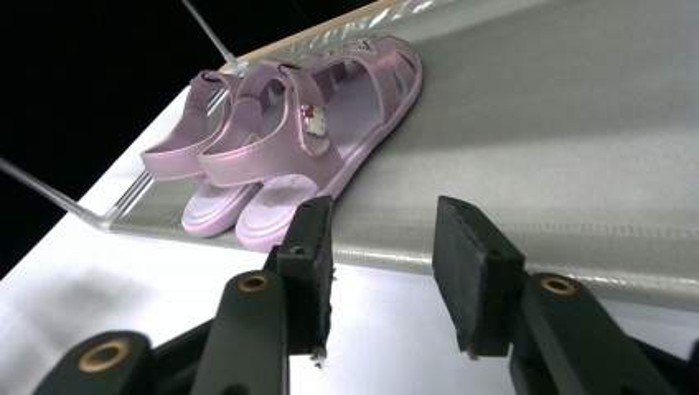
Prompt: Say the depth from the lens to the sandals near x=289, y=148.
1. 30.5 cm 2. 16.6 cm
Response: 2

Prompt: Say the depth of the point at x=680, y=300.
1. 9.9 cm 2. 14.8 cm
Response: 1

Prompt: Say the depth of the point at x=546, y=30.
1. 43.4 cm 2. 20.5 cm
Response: 2

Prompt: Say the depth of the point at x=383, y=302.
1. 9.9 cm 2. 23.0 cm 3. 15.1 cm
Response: 3

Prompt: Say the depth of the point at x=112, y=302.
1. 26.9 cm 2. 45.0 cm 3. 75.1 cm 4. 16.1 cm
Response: 1

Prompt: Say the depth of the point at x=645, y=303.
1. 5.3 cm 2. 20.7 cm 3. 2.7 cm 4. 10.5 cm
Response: 4

